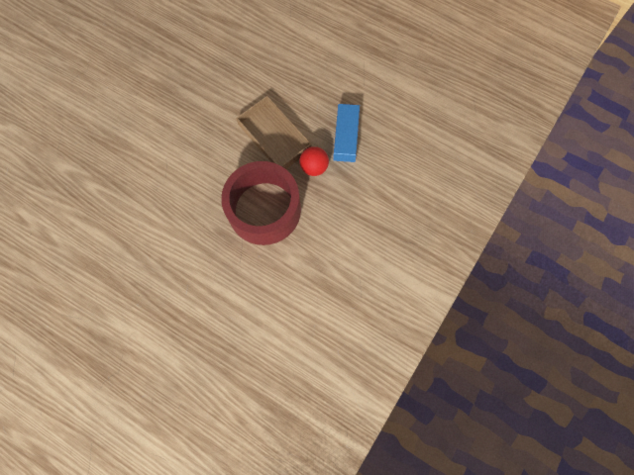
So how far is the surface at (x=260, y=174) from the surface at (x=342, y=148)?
about 11.3 centimeters
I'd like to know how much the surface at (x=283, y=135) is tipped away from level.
about 0 degrees
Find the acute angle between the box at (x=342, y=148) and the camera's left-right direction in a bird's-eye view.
about 85 degrees
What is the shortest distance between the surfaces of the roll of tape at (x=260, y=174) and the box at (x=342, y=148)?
about 6.7 centimeters
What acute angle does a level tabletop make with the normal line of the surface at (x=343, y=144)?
about 90 degrees
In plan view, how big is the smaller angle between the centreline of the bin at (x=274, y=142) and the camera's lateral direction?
about 51 degrees
